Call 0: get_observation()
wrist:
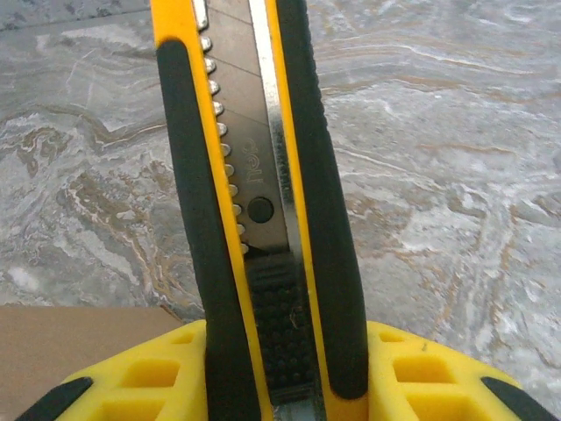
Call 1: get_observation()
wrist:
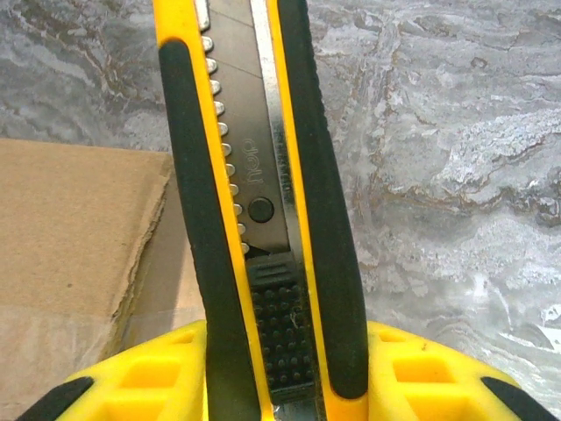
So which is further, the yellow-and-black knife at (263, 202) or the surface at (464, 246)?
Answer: surface at (464, 246)
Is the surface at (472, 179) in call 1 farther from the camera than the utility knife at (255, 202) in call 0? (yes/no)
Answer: yes
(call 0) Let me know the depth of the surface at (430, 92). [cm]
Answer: 26.7
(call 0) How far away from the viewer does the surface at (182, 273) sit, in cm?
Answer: 25.6
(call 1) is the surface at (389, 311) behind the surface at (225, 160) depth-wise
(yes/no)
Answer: yes
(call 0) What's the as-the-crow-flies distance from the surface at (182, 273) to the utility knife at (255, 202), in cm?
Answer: 20.1
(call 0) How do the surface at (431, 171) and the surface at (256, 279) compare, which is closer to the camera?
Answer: surface at (256, 279)
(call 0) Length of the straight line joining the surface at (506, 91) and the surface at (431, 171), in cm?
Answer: 8.8
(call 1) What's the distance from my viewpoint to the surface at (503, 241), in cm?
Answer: 26.0
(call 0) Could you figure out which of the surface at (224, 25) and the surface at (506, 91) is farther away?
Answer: surface at (506, 91)
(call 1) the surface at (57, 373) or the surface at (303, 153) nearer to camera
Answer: surface at (303, 153)
